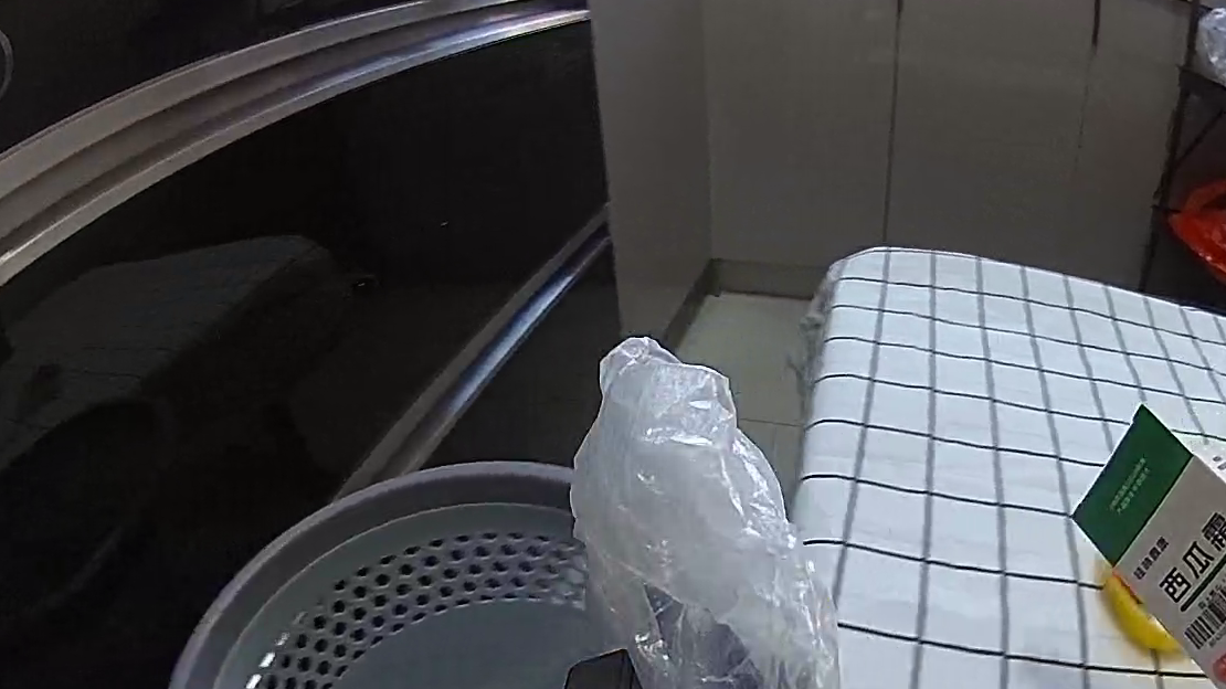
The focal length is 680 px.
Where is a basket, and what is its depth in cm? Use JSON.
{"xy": [380, 634], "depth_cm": 34.6}
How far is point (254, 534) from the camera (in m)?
0.36
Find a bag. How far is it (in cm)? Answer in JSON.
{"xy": [699, 578], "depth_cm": 7.8}
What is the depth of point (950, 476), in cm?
34.5
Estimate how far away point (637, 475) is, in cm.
8.4
